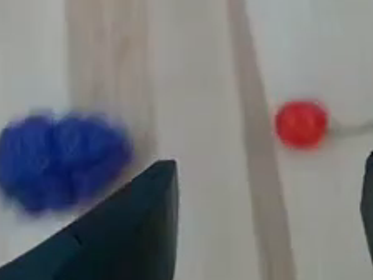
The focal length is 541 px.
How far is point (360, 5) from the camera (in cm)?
28.3
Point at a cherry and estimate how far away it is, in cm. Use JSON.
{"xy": [300, 122], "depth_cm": 25.2}
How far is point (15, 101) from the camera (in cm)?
29.2
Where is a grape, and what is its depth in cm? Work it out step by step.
Location: (60, 157)
Edges: (53, 114), (72, 208)
Size in pixels = √((72 - 53)² + (208 - 114)²) = 96 px
True size ≈ 4.5 cm
Distance = focal length × true size / size in pixels = 541 × 4.5 / 96 = 25.4 cm
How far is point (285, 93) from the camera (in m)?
0.28
